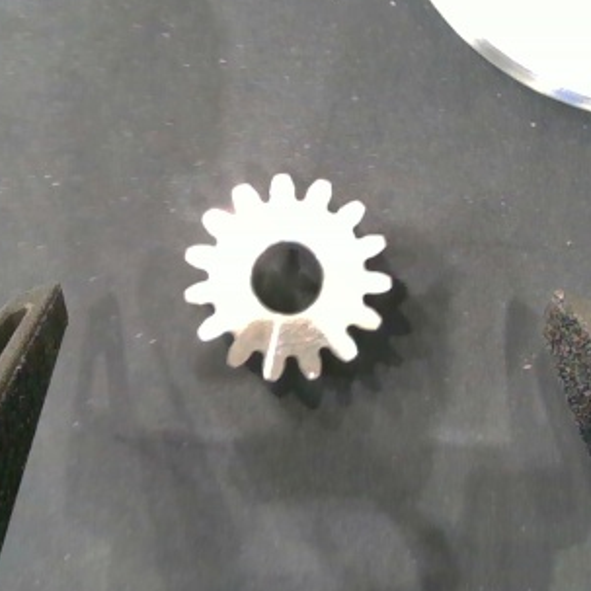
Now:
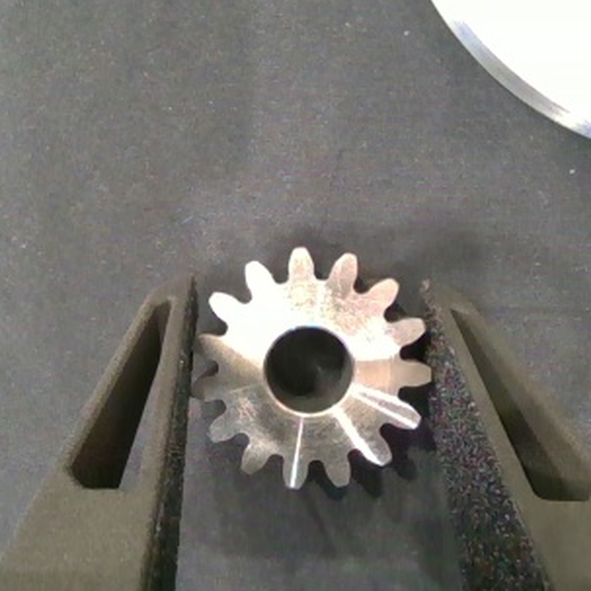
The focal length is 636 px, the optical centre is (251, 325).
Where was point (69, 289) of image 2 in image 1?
[95, 222]
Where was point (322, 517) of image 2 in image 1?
[314, 427]
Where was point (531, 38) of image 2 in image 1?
[497, 7]
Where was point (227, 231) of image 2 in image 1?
[232, 170]
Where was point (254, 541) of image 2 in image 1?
[254, 448]
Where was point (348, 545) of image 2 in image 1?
[336, 452]
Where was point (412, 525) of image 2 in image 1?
[393, 434]
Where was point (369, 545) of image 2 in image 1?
[355, 452]
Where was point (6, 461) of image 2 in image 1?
hidden
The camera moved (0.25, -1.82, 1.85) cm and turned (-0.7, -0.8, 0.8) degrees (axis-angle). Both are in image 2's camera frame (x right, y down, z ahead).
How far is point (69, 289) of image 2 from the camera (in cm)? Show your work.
In image 1: (95, 222)
Lens distortion: small
With the camera's turn undone = (95, 222) rotated by (0.7, 0.8, -0.8) degrees = (103, 216)
Parallax in y = 216 - 289 = -73 px
Pixels from centre = 216 - 325 = -109 px
Depth = (focal length * move down - pixels from centre * move ahead) / parallax = (636 * (-1.82) - (-109) * 1.85) / (-73) = (-1157.52 - (-201.65)) / (-73) = -955.87 / (-73) = 13.1 cm
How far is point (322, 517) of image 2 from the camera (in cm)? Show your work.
In image 1: (314, 427)
Lens distortion: small
With the camera's turn undone = (314, 427) rotated by (0.7, 0.8, -0.8) degrees = (324, 418)
Parallax in y = 418 - 517 = -99 px
Pixels from centre = 418 - 325 = 93 px
Depth = (focal length * move down - pixels from centre * move ahead) / parallax = (636 * (-1.82) - 93 * 1.85) / (-99) = (-1157.52 - 172.05) / (-99) = -1329.57 / (-99) = 13.4 cm
